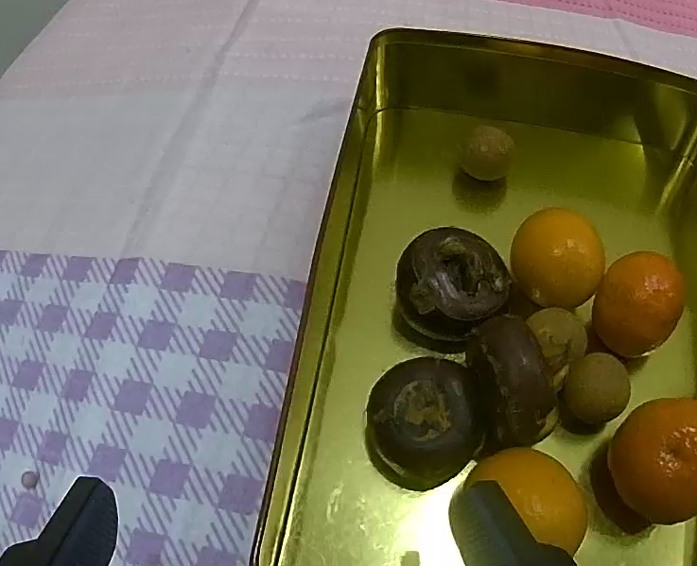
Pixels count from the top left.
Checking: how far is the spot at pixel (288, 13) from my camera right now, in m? It's about 0.338 metres away.
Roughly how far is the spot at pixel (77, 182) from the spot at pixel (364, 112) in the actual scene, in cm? roughly 14.5 centimetres
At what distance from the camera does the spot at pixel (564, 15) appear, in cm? 33.8 centimetres.
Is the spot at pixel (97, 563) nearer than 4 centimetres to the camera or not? no
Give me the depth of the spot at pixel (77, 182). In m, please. 0.262 metres or so.
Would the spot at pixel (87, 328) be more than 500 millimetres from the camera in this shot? no
